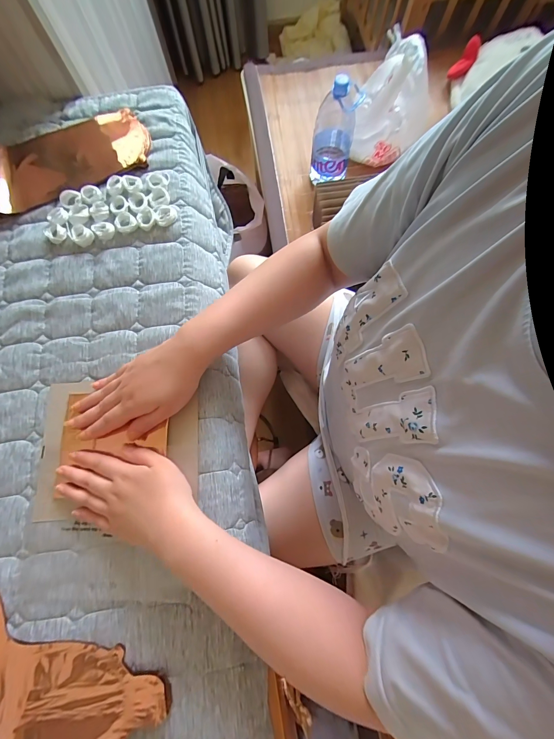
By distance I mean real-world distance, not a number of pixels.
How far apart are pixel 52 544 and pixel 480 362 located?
47.5cm

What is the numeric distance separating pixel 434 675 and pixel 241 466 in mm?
266

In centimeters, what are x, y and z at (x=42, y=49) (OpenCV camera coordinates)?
(-34.4, -47.2, 46.1)

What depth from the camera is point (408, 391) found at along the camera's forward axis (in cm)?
28.2

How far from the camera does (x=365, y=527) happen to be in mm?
538

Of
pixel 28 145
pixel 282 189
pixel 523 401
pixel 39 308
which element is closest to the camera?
pixel 523 401

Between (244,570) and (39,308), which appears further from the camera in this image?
(39,308)

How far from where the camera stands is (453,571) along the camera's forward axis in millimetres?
242

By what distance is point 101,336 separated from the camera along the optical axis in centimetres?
42.3

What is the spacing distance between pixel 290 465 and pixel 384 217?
480mm

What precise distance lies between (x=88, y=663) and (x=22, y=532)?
0.520ft

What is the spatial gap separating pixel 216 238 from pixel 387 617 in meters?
0.54

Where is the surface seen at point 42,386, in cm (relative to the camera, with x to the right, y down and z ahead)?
(-30.7, 2.3, 41.0)

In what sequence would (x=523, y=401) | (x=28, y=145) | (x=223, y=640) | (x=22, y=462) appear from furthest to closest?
1. (x=28, y=145)
2. (x=22, y=462)
3. (x=223, y=640)
4. (x=523, y=401)

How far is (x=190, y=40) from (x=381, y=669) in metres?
1.95

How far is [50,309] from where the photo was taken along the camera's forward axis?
1.422 feet

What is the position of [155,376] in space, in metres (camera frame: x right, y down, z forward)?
(-0.140, 0.008, 0.358)

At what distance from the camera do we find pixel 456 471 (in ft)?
0.77

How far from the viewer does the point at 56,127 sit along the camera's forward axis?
0.50 m

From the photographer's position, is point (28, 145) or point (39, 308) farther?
point (28, 145)

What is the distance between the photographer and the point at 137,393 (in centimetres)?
35.9

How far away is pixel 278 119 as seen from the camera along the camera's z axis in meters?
0.95

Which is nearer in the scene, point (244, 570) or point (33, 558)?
point (244, 570)
